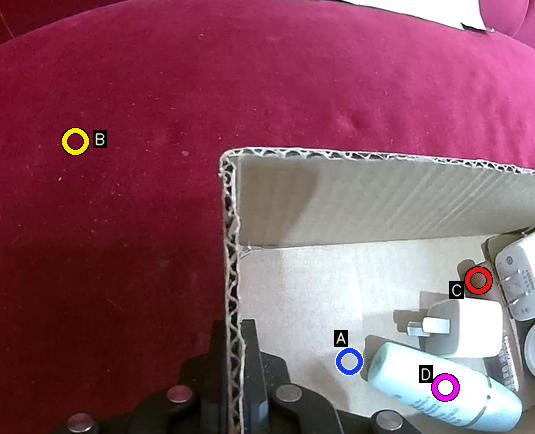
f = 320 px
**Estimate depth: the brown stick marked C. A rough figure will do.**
roughly 14 centimeters

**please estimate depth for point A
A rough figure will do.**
roughly 12 centimeters

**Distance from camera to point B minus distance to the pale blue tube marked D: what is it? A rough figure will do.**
roughly 6 centimeters

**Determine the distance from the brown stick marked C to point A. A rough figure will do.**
roughly 8 centimeters

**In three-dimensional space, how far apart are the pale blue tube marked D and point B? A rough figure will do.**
roughly 23 centimeters

